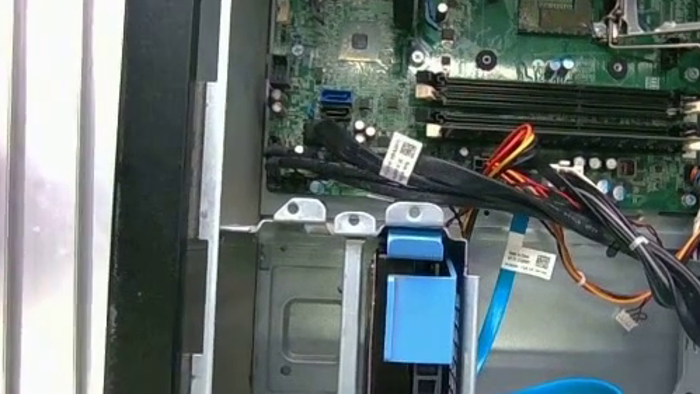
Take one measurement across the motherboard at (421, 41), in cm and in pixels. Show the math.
Real size ≈ 22.0 cm
Edges: (272, 39), (676, 45)
Size in pixels = sqrt((676 - 272)^2 + (45 - 39)^2) = 404 px
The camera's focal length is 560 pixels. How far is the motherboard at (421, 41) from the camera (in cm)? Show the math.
Distance = focal length * real size / size in pixels = 560 * 22.0 / 404 = 30.5 cm
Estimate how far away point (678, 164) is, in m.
0.314
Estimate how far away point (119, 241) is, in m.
0.148
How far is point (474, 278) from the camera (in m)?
0.178
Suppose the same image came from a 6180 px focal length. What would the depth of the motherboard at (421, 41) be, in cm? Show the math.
Distance = focal length * real size / size in pixels = 6180 * 22.0 / 404 = 336.5 cm
